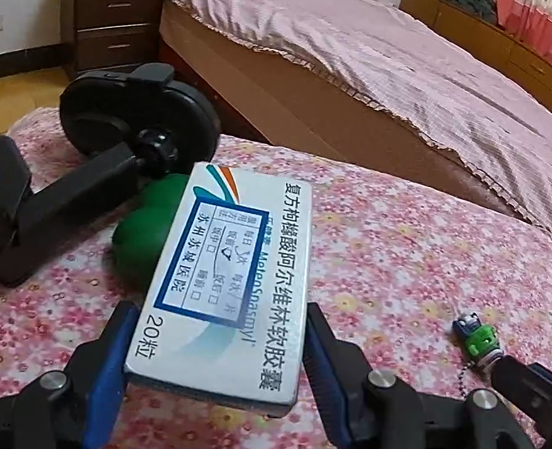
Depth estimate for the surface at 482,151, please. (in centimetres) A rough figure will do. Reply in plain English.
From where the picture was taken, the surface at 482,151 is about 70 cm away.
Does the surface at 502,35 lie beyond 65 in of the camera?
Yes
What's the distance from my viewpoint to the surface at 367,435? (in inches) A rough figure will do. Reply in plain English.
The surface at 367,435 lies at roughly 3 in from the camera.
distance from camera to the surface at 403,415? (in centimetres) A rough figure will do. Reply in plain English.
Measured from the camera, the surface at 403,415 is 7 cm away.
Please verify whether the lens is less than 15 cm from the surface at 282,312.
Yes
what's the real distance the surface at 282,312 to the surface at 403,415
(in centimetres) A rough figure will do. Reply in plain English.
The distance of the surface at 282,312 from the surface at 403,415 is about 5 cm.
